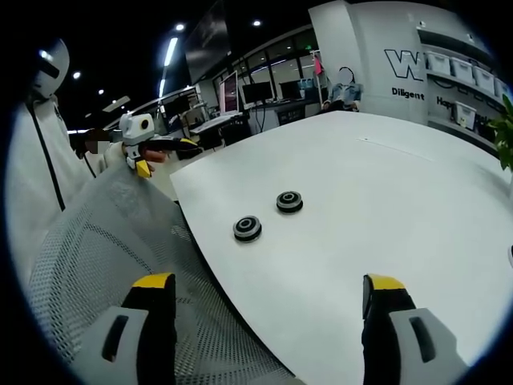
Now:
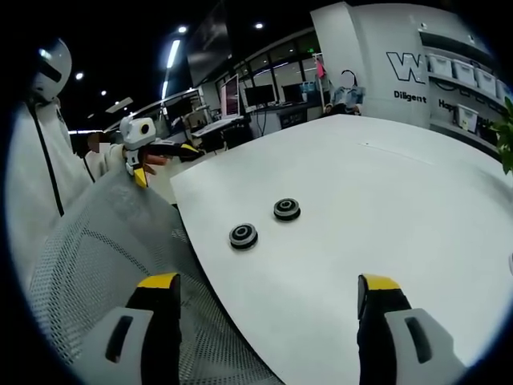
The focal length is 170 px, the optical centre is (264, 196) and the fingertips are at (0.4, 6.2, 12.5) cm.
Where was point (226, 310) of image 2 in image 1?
[233, 305]
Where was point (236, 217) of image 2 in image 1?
[239, 210]
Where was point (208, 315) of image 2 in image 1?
[211, 311]
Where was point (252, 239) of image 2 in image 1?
[256, 231]
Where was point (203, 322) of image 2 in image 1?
[206, 318]
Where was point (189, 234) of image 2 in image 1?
[191, 229]
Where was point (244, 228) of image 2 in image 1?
[248, 220]
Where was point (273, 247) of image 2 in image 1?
[277, 239]
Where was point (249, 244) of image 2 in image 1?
[253, 236]
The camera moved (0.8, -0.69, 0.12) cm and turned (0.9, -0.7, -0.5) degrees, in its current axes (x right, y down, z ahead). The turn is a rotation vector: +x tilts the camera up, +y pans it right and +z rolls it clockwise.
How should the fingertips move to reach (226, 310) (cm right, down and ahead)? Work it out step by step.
Match in image 1: (233, 305)
Lens distortion: too large to triangulate
Depth ~ 16.3 cm
Right of the camera ~ -4.5 cm
Down from the camera ~ 13.4 cm
Offset = (right, down, depth) - fingertips = (-4.5, 13.4, 16.3) - (0.4, 6.2, 12.5) = (-4.9, 7.2, 3.8) cm
Between the fingers? no
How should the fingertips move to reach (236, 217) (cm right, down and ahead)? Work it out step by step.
Match in image 1: (239, 210)
Lens distortion: small
With the camera's turn undone = (239, 210) rotated by (-0.9, 0.7, 0.5) degrees = (241, 212)
Disparity in x = 241 - 236 = 5 px, too small to triangulate
Depth ~ 30.7 cm
Right of the camera = (x - centre x) * depth / focal length = (236 - 264) * 30.7 / 170 = -5.1 cm
Down from the camera = (y - centre y) * depth / focal length = (217 - 196) * 30.7 / 170 = 3.8 cm
Offset = (right, down, depth) - fingertips = (-5.1, 3.8, 30.7) - (0.4, 6.2, 12.5) = (-5.5, -2.4, 18.2) cm
Between the fingers? no
